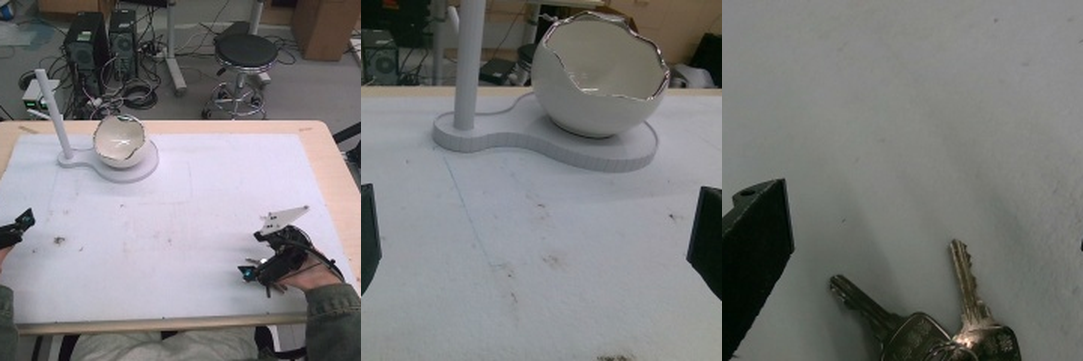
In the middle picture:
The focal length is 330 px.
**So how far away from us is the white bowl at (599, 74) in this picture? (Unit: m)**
0.388 m

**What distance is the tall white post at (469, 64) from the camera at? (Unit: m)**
0.282 m

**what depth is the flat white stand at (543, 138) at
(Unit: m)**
0.333 m

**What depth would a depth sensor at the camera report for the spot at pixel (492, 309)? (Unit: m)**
0.183 m

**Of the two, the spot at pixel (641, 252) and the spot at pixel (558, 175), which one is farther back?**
the spot at pixel (558, 175)

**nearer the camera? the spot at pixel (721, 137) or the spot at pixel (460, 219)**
the spot at pixel (460, 219)

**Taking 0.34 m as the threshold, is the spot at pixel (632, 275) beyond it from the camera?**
no

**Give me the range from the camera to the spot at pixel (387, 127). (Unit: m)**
0.314 m

